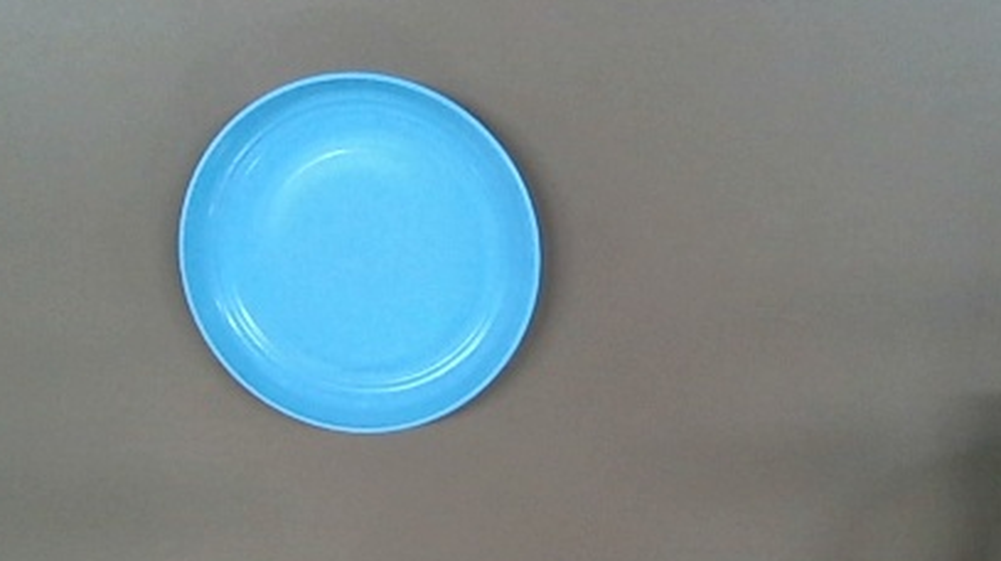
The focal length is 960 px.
Query: Find the depth of the blue plate. In mm, please. No need to be exact.
Result: The camera is 538 mm from the blue plate.
Query: Estimate the blue plate's real width, not how big it looks in the image. In mm, please. No need to be exact.
Result: 201 mm
